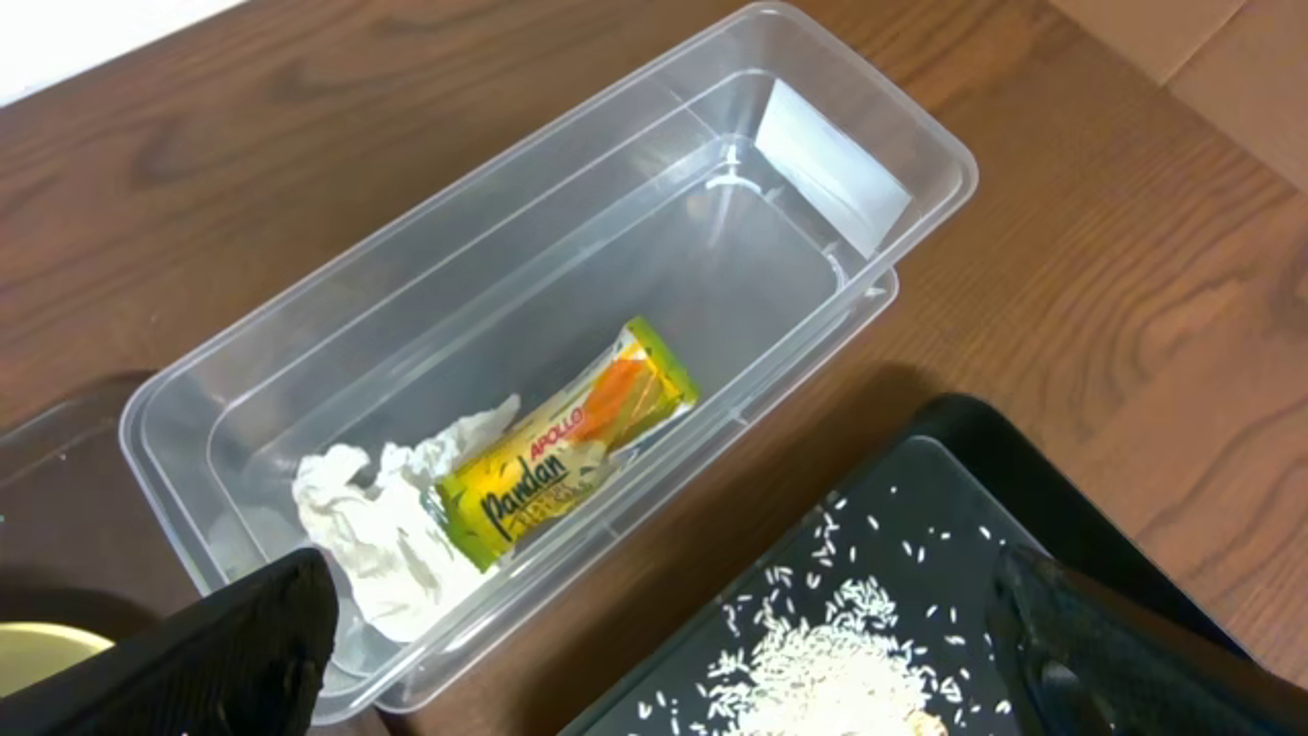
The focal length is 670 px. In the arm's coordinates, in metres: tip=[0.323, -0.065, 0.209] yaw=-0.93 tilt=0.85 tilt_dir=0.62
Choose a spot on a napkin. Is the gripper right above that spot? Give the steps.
Napkin: at (379, 520)
Spot straight below the gripper: (634, 647)
Gap right in the image ≈ -0.108 m
Gap up in the image ≈ 0.046 m
Image right, in the arm's axes = (cos(yaw), sin(yaw)) = (cos(-0.93), sin(-0.93)) = (0.598, -0.802)
Image up, in the arm's axes = (-sin(yaw), cos(yaw)) = (0.802, 0.598)
Move = gap right · image right + gap up · image up = -0.108 · (0.598, -0.802) + 0.046 · (0.802, 0.598) = (-0.028, 0.114) m
Goal = tip + move = (0.323, -0.065) + (-0.028, 0.114) = (0.295, 0.049) m
Distance to move = √((-0.028)² + 0.114²) = 0.117 m
Lined up (within 0.02 m)? 0.117 ≥ 0.02, so no
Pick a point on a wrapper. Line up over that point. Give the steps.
Wrapper: at (563, 469)
Spot straight below the gripper: (634, 647)
Gap right in the image ≈ -0.033 m
Gap up in the image ≈ 0.071 m
Image right, in the arm's axes = (cos(yaw), sin(yaw)) = (cos(-0.93), sin(-0.93)) = (0.598, -0.802)
Image up, in the arm's axes = (-sin(yaw), cos(yaw)) = (0.802, 0.598)
Move = gap right · image right + gap up · image up = -0.033 · (0.598, -0.802) + 0.071 · (0.802, 0.598) = (0.037, 0.069) m
Goal = tip + move = (0.323, -0.065) + (0.037, 0.069) = (0.360, 0.004) m
Distance to move = √(0.037² + 0.069²) = 0.078 m
Already lined up (within 0.02 m)? 0.078 ≥ 0.02, so no
